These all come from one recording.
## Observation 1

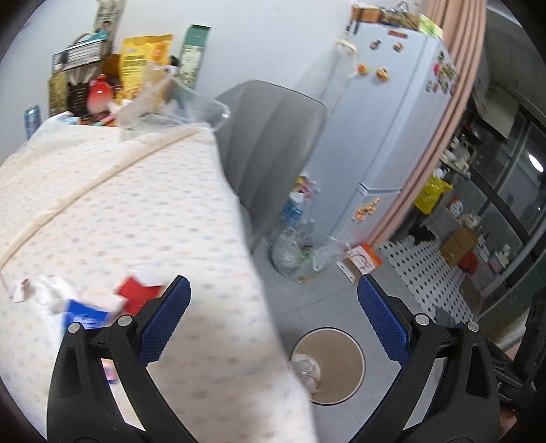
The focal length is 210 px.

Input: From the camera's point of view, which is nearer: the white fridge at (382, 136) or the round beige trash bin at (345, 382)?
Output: round beige trash bin
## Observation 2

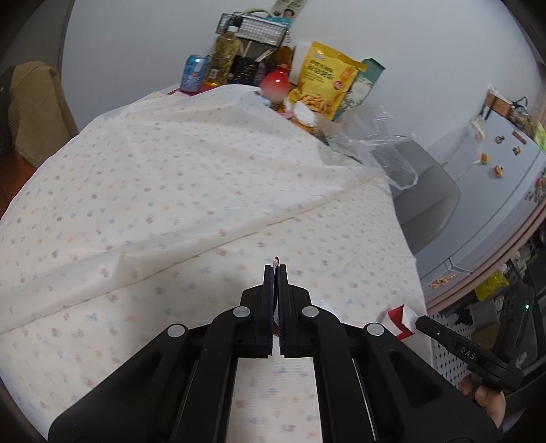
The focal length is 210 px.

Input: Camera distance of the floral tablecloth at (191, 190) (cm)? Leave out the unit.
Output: 25.5
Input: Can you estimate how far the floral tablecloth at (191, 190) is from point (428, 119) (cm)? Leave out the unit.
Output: 120.9
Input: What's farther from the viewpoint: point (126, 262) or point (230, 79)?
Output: point (230, 79)
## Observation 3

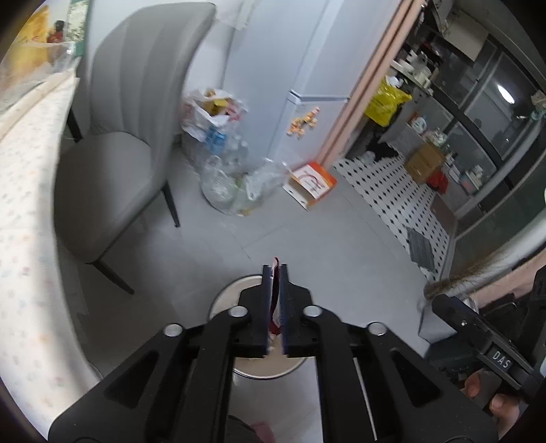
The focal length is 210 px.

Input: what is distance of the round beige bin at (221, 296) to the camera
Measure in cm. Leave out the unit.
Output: 41.8
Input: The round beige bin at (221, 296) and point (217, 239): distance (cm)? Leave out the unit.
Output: 54.9
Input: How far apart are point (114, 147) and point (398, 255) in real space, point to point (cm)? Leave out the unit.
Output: 164.2
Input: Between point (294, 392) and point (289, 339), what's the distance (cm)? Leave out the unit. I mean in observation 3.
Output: 91.0
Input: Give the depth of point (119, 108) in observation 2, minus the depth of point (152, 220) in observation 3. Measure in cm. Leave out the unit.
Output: -59.0
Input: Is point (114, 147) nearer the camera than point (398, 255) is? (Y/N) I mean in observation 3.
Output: Y.
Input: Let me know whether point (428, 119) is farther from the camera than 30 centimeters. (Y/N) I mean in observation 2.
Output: Y.
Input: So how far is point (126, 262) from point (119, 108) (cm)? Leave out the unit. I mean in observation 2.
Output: 34.7
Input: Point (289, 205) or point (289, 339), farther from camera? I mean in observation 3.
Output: point (289, 205)
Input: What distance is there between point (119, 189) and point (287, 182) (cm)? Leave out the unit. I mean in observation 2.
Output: 25.3
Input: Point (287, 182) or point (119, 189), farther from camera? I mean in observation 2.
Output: point (287, 182)
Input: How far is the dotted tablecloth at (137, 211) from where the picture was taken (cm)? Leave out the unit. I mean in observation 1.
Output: 26.1
